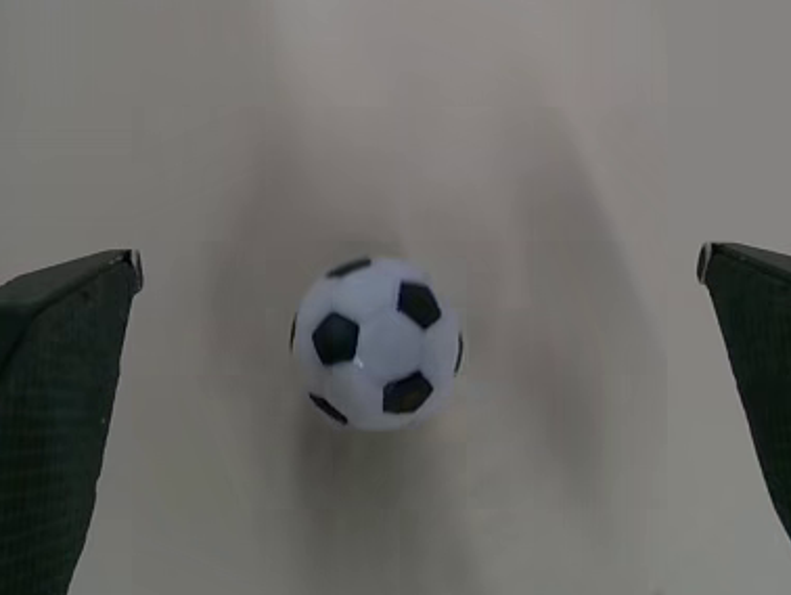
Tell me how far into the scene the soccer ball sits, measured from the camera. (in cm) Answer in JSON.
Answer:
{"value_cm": 11.6}
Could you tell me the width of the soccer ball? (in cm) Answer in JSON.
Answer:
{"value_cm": 2.4}
